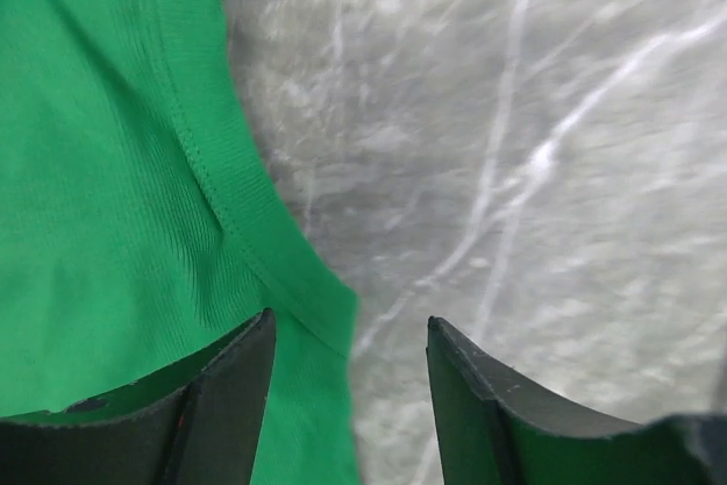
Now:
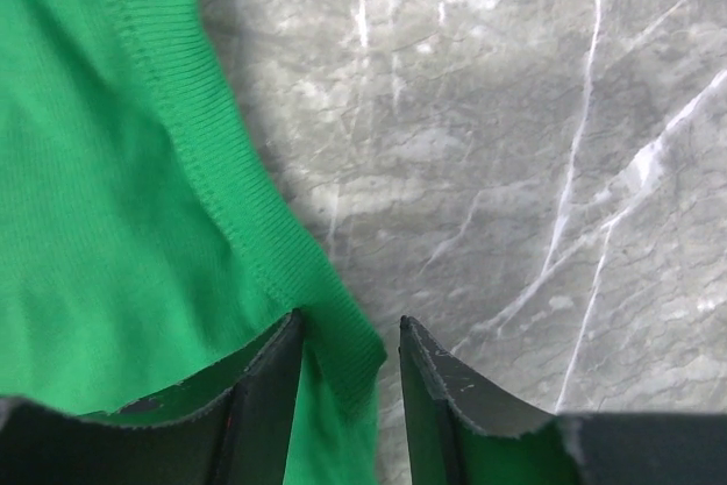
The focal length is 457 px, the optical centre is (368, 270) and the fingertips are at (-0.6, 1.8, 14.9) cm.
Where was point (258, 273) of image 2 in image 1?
[249, 253]
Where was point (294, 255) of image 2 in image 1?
[278, 236]
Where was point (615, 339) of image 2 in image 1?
[517, 288]
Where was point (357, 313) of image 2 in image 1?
[333, 279]
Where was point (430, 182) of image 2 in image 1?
[387, 168]
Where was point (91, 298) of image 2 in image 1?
[112, 275]
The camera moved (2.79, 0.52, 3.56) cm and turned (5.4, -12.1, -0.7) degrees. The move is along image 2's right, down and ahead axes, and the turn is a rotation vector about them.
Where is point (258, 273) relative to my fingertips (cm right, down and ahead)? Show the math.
Match in image 1: (249, 253)
Lens distortion: small
With the camera's turn undone = (249, 253) rotated by (-5.4, 12.1, 0.7) degrees = (348, 295)
Shift in x = 348 − 258 = 90 px
Pixels from centre = 348 − 368 = -20 px
Depth = (focal length × move right − pixels from centre × move ahead) ÷ shift = (457 × 2.79 − (-20) × 3.56) ÷ 90 = (1275.03 − (-71.2)) ÷ 90 = 1346.23 ÷ 90 = 15.0 cm
Right of the camera = (x − centre x) × depth ÷ focal length = (258 − 368) × 15.0 ÷ 457 = -3.6 cm
Down from the camera = (y − centre y) × depth ÷ focal length = (273 − 270) × 15.0 ÷ 457 = 0.1 cm
Offset = (right, down, depth) − fingertips = (-3.6, 0.1, 15.0) − (-0.6, 1.8, 14.9) = (-3.0, -1.7, 0.1) cm
Between the fingers? maybe
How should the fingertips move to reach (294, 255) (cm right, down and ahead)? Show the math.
Match in image 1: (278, 236)
Lens distortion: small
With the camera's turn undone = (278, 236) rotated by (-5.4, 12.1, 0.7) degrees = (376, 279)
Shift in x = 376 − 294 = 82 px
Pixels from centre = 376 − 368 = 8 px
Depth = (focal length × move right − pixels from centre × move ahead) ÷ shift = (457 × 2.79 − 8 × 3.56) ÷ 82 = (1275.03 − 28.48) ÷ 82 = 1246.55 ÷ 82 = 15.2 cm
Right of the camera = (x − centre x) × depth ÷ focal length = (294 − 368) × 15.2 ÷ 457 = -2.5 cm
Down from the camera = (y − centre y) × depth ÷ focal length = (255 − 270) × 15.2 ÷ 457 = -0.5 cm
Offset = (right, down, depth) − fingertips = (-2.5, -0.5, 15.2) − (-0.6, 1.8, 14.9) = (-1.9, -2.3, 0.3) cm
Between the fingers? no
